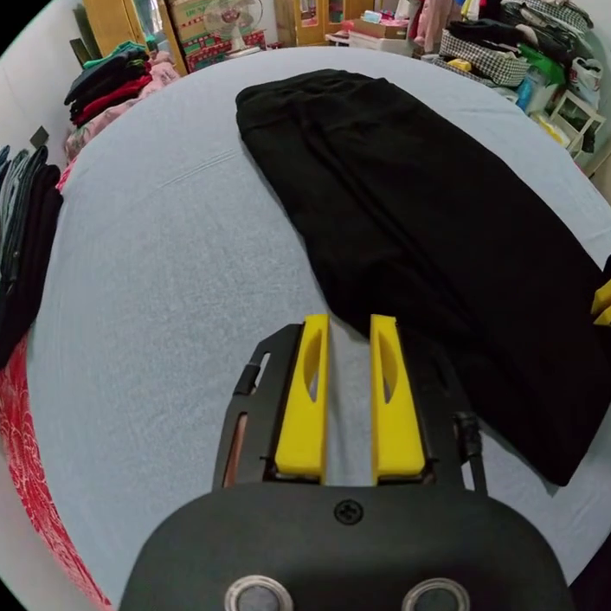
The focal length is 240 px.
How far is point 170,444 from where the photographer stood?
0.169 metres

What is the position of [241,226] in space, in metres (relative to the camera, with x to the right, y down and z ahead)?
(-0.063, -0.076, 0.230)

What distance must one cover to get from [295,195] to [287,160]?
51mm

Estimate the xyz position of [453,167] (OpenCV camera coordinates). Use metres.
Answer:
(0.147, -0.148, 0.203)

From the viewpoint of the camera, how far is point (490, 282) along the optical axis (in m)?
0.161

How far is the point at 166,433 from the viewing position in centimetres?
17.3

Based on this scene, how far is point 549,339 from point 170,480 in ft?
1.128

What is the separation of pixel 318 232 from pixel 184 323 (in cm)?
13.7

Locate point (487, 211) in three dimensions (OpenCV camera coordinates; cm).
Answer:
(16.9, -9.4, 18.3)

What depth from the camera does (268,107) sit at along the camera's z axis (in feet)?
0.864

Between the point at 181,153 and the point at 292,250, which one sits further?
the point at 181,153

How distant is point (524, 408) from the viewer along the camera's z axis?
128 millimetres

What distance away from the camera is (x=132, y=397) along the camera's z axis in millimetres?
187

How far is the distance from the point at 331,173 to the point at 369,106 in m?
0.125

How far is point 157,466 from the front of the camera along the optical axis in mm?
164

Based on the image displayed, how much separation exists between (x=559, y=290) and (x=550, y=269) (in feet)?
0.073

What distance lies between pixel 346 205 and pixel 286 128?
14.2cm

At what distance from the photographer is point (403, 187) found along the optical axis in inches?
7.78

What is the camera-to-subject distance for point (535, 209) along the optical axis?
0.179 meters

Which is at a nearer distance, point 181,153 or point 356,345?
point 356,345

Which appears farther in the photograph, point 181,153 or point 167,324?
point 181,153
